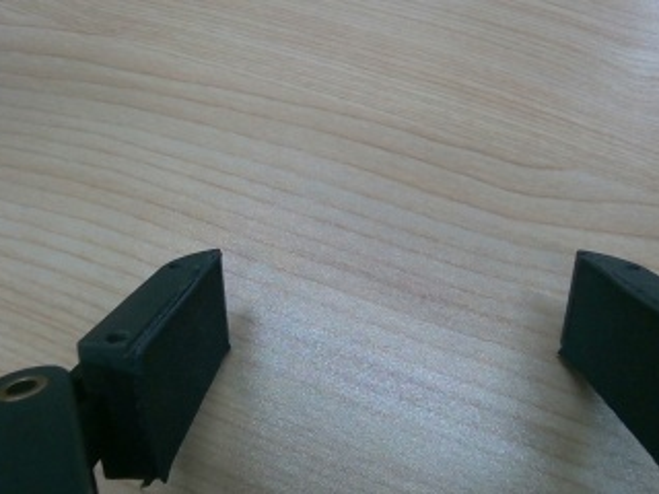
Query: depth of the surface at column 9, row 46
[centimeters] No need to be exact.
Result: Its depth is about 16 cm.
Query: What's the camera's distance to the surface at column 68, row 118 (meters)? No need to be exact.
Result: 0.15 m from the camera.
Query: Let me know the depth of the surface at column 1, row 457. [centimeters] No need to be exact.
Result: Close to 5 cm.
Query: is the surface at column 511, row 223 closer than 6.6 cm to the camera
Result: No
